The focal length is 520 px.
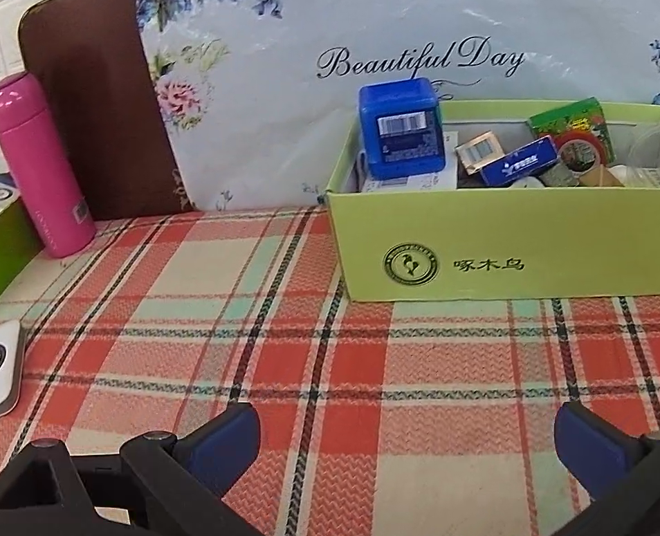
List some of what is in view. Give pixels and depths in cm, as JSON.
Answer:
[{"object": "green carton", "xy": [569, 119], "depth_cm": 38.1}, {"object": "blue cube-shaped box", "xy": [403, 130], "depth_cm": 33.7}, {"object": "yellow-green box", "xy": [538, 244], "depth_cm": 30.7}, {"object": "small blue packet", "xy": [517, 164], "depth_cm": 33.6}, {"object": "plaid tablecloth", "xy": [414, 368], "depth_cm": 30.9}, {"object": "pink bottle", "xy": [37, 161], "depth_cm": 45.0}]

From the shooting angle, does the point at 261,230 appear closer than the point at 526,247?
No

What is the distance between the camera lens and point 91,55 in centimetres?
44.4

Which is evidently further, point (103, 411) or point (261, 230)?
point (261, 230)

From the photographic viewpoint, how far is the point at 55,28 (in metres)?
0.434

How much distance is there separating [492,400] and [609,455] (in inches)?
7.53

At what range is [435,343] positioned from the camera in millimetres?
322

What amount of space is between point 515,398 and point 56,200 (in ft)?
1.533

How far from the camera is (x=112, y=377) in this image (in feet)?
1.121

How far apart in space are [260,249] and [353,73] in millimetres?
170

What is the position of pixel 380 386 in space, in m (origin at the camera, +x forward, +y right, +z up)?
(0.302, 0.029, -0.071)

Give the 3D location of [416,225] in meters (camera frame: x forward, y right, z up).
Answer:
(0.313, 0.053, 0.027)

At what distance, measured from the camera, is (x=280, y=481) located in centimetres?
26.3

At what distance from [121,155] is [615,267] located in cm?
47.2

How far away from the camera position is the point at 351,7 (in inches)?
15.12

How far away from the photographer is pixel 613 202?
0.276 m

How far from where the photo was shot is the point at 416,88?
13.50 inches

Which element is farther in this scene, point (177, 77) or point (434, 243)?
point (177, 77)
